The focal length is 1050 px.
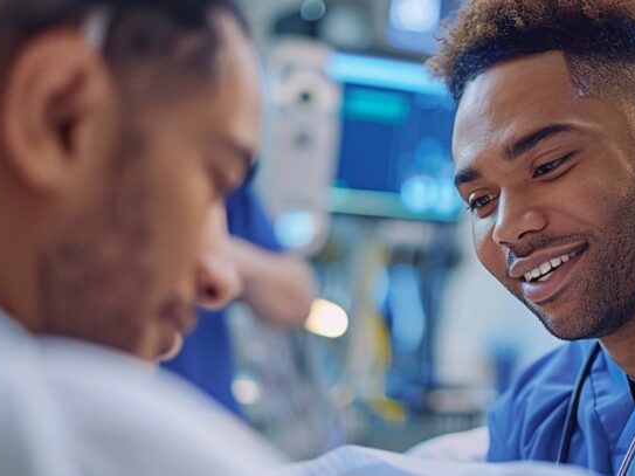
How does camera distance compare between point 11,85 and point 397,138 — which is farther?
point 397,138

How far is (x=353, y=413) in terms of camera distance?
300cm

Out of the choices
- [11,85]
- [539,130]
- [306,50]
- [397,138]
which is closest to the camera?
[11,85]

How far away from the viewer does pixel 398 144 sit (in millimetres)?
2822

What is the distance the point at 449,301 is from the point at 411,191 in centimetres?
101

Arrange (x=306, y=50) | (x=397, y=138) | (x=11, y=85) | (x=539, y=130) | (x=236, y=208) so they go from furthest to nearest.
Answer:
(x=397, y=138) > (x=306, y=50) > (x=236, y=208) > (x=539, y=130) > (x=11, y=85)

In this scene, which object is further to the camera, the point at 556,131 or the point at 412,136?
the point at 412,136

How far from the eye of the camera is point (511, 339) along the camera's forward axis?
173 inches

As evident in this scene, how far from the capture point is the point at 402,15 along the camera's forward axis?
2.59 metres

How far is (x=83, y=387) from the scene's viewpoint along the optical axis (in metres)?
0.54

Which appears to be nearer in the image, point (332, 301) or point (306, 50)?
point (306, 50)

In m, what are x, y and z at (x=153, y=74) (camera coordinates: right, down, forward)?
(-0.09, -0.09, 0.61)

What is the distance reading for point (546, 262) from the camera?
113cm

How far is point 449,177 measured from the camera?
114 inches

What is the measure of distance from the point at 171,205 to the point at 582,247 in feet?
2.05

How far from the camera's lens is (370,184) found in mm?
2838

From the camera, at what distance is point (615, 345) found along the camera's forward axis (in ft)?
3.79

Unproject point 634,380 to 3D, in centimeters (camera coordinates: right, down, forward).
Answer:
(37, 17, 119)

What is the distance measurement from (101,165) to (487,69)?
69 centimetres

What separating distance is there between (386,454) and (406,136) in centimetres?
212

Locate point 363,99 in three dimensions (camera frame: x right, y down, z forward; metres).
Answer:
(0.12, -0.36, 2.75)

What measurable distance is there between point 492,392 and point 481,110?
267 centimetres

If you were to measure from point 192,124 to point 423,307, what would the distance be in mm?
2961
